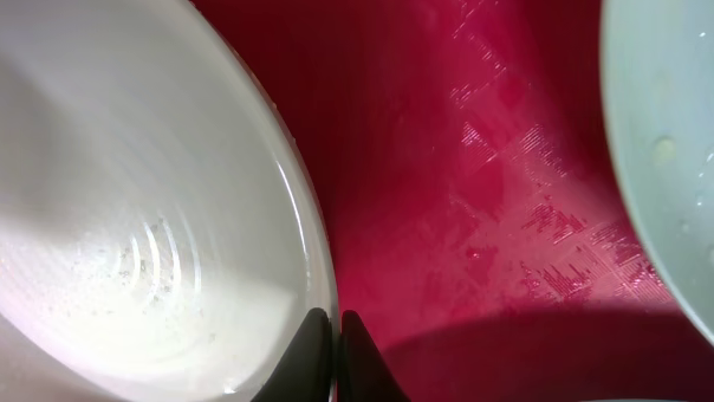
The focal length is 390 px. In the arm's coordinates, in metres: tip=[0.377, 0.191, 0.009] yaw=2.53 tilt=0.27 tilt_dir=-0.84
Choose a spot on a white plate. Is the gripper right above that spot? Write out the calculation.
White plate: pixel (155, 237)
Going straight down, the gripper lands at: (346, 292)
Offset right in the image ≈ -0.057 m
Offset up in the image ≈ 0.012 m
Image right, in the arm's axes = (cos(yaw), sin(yaw)) = (cos(2.53), sin(2.53)) = (-0.819, 0.574)
Image up, in the arm's axes = (-sin(yaw), cos(yaw)) = (-0.574, -0.819)
Move = offset right × image right + offset up × image up = -0.057 × (-0.819, 0.574) + 0.012 × (-0.574, -0.819) = (0.040, -0.043) m
New position = tip + move = (0.377, 0.191) + (0.040, -0.043) = (0.417, 0.148) m
Distance to move = √(0.040² + (-0.043)²) = 0.059 m
Lined up (within 0.02 m)? 0.059 ≥ 0.02, so no
